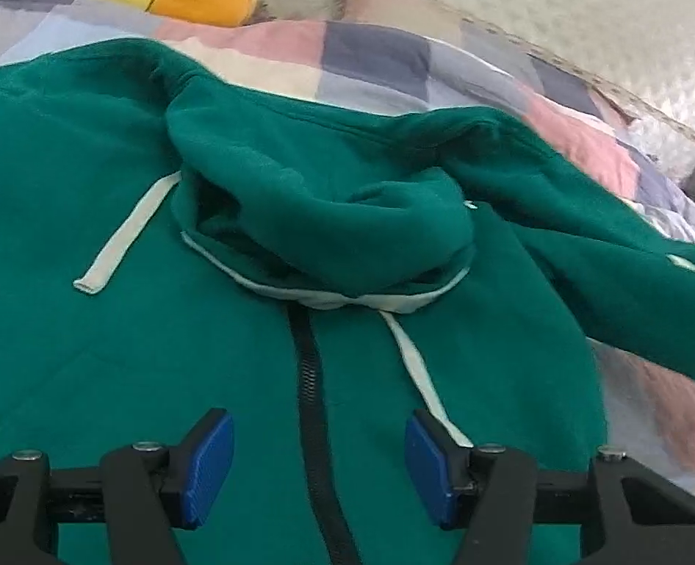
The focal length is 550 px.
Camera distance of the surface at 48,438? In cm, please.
about 21 centimetres
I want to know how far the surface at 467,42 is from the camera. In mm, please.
about 971 millimetres
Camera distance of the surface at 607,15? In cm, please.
about 105 centimetres
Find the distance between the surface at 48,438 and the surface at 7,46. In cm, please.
about 57 centimetres
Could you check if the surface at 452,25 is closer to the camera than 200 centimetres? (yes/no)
yes
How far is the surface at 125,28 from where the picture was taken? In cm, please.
about 69 centimetres
